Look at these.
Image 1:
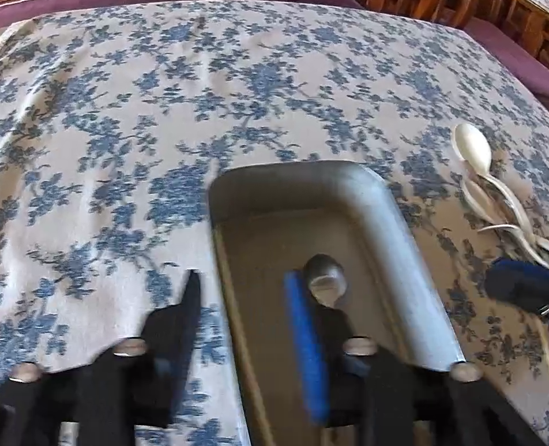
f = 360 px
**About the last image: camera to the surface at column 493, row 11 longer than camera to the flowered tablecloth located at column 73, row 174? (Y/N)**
Y

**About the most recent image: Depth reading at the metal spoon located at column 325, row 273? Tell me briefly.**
Roughly 24.6 cm.

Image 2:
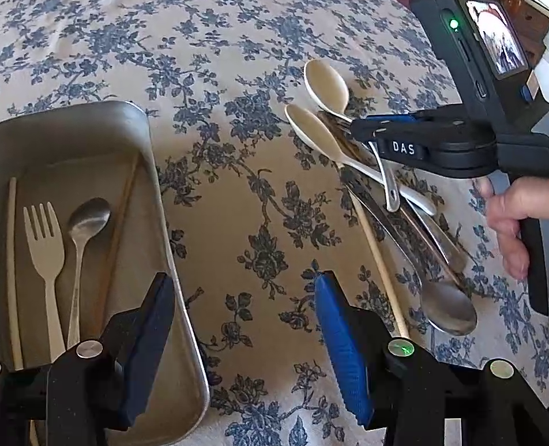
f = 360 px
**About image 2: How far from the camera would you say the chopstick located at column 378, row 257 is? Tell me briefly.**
25.3 cm, roughly.

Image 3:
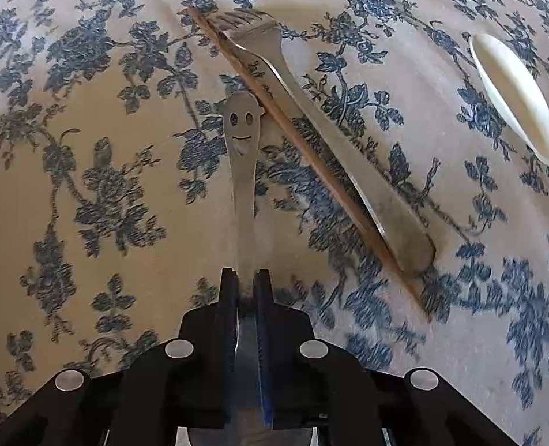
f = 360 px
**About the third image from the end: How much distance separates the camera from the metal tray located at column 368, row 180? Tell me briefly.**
Looks like 24.6 cm.

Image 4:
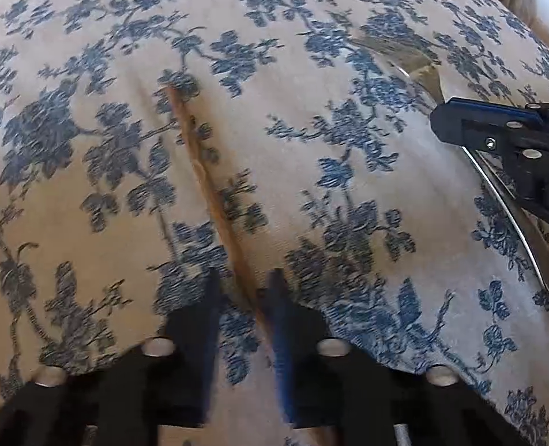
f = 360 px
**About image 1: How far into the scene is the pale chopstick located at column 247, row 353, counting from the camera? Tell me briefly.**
It's 20.8 cm away.

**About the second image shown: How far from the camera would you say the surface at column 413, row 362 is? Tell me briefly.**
Depth: 7.7 cm.

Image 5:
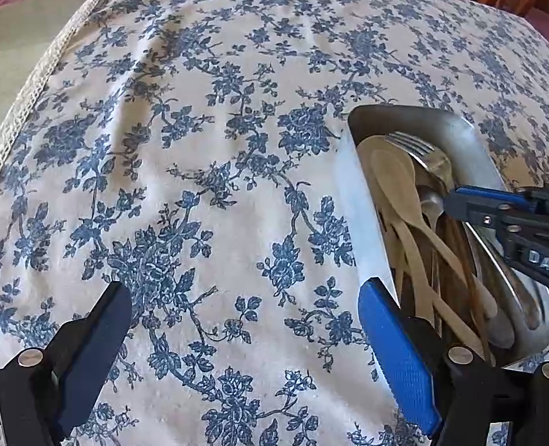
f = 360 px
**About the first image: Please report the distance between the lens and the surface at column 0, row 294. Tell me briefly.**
Estimated at 19.7 cm.

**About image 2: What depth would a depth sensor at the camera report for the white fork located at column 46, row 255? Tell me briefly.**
I'd say 19.1 cm.

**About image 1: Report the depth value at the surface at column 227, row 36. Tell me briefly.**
Its depth is about 45.7 cm.

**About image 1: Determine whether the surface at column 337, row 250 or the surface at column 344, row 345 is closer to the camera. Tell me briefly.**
Pretty sure it's the surface at column 344, row 345.

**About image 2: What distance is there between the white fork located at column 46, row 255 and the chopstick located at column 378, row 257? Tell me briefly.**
That's roughly 22.8 cm.

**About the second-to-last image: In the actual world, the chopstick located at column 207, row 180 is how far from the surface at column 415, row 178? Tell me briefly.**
About 9.7 cm, straight-line.

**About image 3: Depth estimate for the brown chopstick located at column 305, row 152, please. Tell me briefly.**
I'd estimate 15.1 cm.

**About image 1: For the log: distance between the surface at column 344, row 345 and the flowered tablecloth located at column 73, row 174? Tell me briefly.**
Best guess: 27.4 cm.

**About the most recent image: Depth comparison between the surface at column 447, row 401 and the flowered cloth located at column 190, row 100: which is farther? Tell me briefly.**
The flowered cloth located at column 190, row 100 lies farther out.

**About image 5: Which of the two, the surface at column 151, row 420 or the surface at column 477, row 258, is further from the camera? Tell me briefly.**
The surface at column 477, row 258.

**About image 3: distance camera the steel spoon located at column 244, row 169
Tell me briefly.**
Looks like 15.0 cm.

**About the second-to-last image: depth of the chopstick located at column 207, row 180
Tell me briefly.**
It's roughly 15.0 cm from the lens.

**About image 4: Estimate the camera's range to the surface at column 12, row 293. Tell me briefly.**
11.9 cm from the camera.

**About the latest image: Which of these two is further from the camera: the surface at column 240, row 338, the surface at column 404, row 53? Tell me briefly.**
The surface at column 404, row 53 is deeper.

